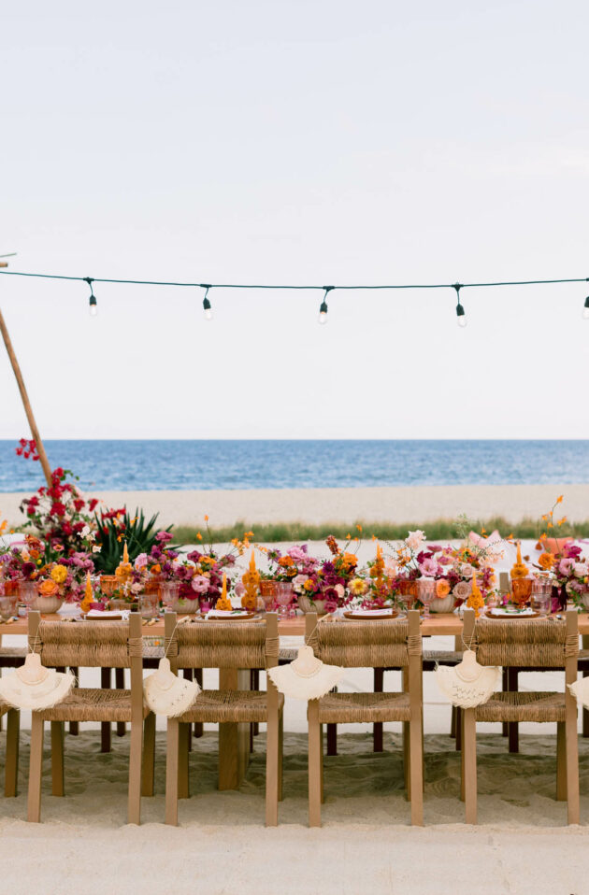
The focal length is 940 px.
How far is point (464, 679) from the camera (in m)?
3.527
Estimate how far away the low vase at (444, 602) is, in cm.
415.2
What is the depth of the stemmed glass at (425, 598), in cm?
412.9
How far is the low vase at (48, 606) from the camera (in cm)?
427.0
